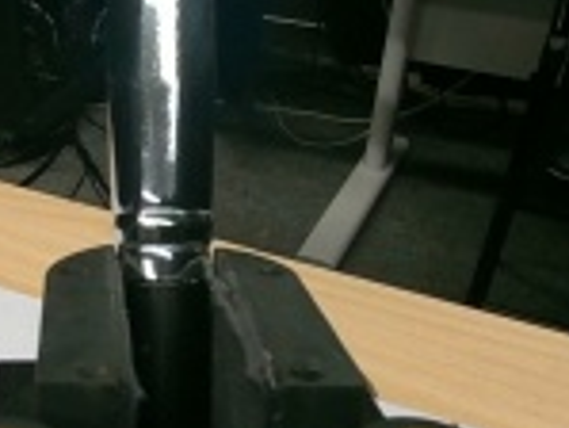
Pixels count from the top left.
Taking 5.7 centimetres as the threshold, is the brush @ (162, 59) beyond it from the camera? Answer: Yes.
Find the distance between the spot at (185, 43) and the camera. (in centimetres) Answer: 8.9 centimetres.
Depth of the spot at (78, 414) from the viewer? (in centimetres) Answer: 6.8 centimetres.
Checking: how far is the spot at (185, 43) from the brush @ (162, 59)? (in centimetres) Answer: 0.3 centimetres.
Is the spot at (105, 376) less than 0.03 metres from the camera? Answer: No.
